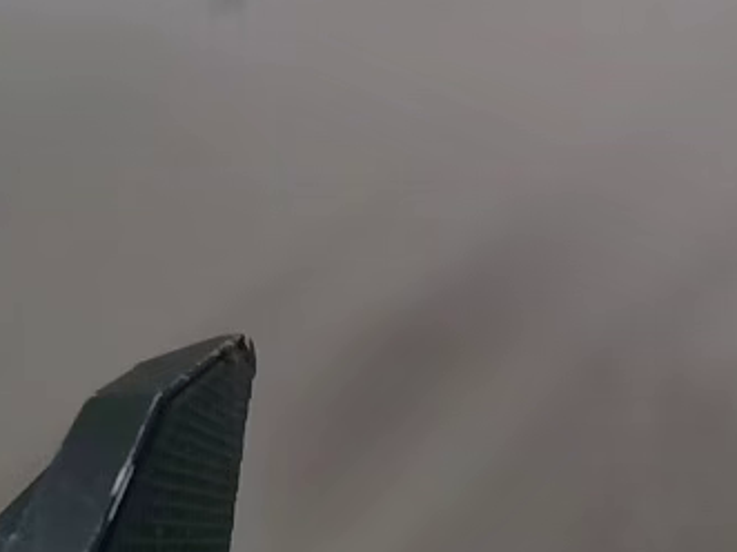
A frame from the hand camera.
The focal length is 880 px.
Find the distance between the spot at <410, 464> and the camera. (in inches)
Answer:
4.9 in
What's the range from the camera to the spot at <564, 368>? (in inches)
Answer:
5.3 in
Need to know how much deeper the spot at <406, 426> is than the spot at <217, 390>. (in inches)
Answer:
1.6 in
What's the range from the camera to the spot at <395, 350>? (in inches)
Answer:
5.5 in
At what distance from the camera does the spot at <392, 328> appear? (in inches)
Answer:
5.6 in
